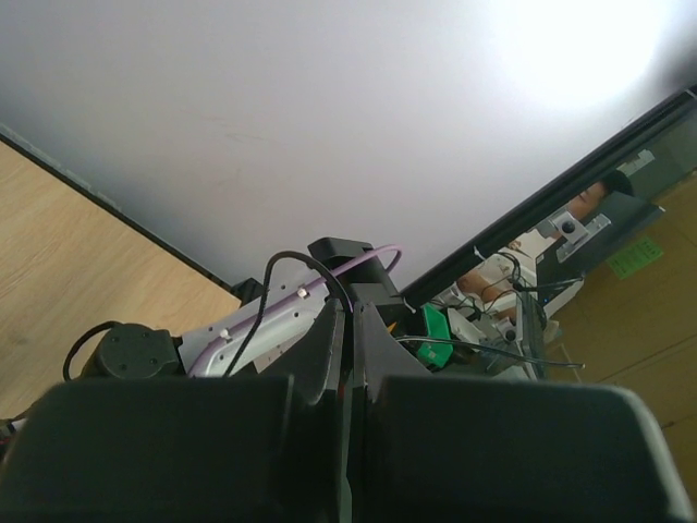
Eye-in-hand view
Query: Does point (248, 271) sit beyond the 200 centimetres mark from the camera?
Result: no
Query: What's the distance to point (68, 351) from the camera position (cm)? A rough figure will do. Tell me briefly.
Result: The camera is 60 centimetres from point (68, 351).
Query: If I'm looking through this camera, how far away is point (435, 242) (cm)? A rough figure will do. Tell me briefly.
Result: Its depth is about 90 centimetres.
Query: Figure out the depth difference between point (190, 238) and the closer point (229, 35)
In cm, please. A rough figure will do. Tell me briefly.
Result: Point (190, 238) is farther by 24 centimetres.
